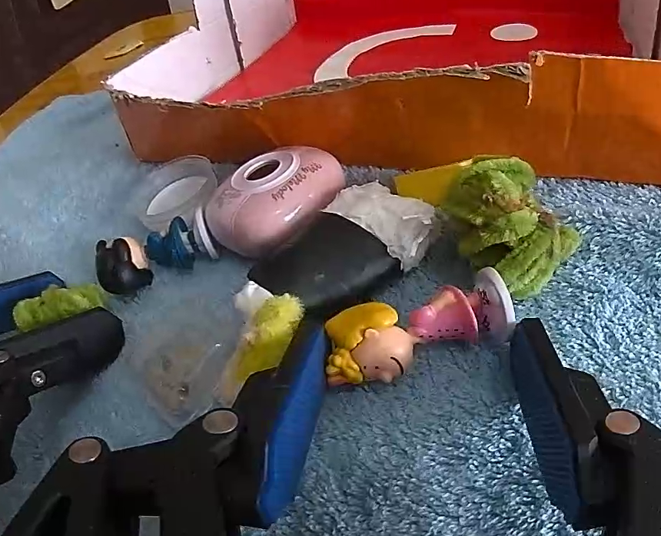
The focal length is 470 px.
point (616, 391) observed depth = 4.0 in
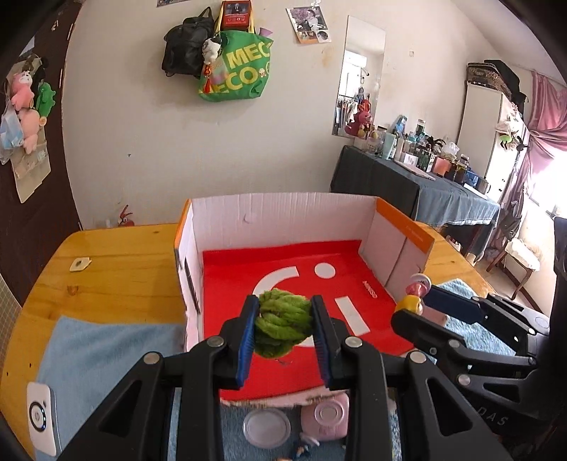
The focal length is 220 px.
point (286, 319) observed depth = 3.9 in
